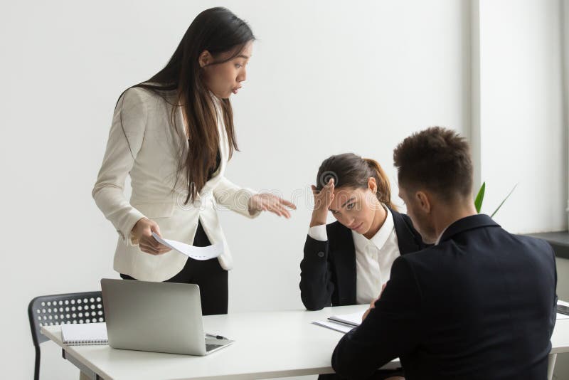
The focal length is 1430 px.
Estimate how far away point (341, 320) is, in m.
5.109
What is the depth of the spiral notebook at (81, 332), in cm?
490.0
